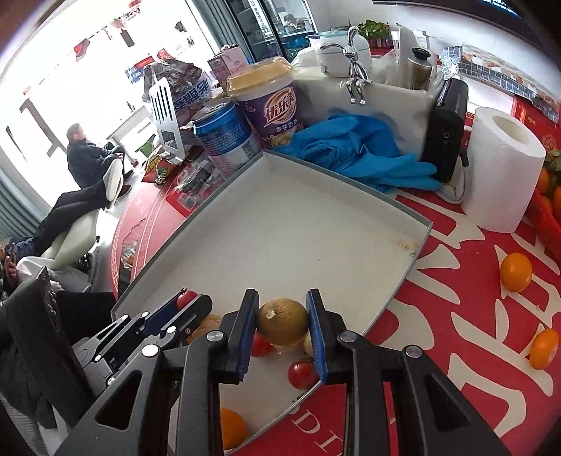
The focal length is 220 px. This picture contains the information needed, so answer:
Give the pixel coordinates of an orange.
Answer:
(230, 428)

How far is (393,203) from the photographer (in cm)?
15.9

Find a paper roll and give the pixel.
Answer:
[501, 168]

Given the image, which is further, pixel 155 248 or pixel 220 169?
pixel 155 248

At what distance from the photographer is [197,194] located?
0.962ft

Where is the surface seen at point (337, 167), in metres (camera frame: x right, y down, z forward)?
(0.059, -0.078, 0.220)

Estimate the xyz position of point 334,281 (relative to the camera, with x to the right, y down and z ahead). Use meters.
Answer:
(0.043, 0.034, 0.174)

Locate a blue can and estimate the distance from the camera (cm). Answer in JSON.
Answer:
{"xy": [224, 137], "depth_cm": 21.5}

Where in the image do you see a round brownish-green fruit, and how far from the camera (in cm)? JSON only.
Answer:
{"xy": [283, 322], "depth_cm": 9.5}

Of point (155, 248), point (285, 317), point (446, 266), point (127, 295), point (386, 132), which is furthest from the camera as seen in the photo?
point (155, 248)

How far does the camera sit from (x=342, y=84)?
0.178m

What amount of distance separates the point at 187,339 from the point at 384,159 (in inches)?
9.14

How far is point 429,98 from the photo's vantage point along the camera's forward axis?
0.443 feet

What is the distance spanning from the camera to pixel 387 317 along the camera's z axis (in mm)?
146

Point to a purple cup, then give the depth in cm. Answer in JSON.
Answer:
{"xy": [270, 102], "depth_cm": 20.2}

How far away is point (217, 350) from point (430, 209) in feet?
0.712

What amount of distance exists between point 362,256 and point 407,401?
14.0cm

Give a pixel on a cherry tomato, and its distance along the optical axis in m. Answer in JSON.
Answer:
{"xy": [301, 374], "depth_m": 0.124}

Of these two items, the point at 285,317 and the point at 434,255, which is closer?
the point at 285,317

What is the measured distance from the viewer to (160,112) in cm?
26.6

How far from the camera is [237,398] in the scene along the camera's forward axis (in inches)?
5.55

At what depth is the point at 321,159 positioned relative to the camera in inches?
8.89

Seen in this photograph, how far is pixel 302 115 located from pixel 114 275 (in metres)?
0.549
